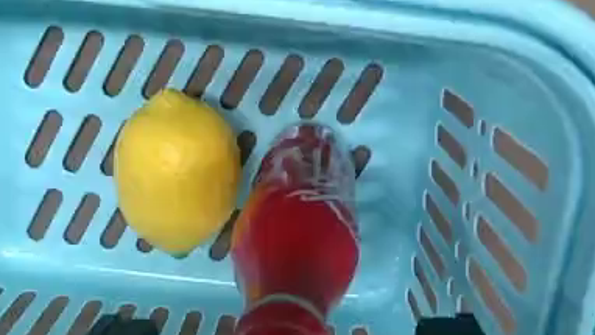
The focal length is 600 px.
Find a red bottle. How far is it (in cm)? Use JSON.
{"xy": [295, 257], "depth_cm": 21.0}
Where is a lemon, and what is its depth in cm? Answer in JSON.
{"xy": [179, 170], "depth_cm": 28.8}
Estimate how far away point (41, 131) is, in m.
0.341
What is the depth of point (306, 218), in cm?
22.9
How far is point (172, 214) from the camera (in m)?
0.294
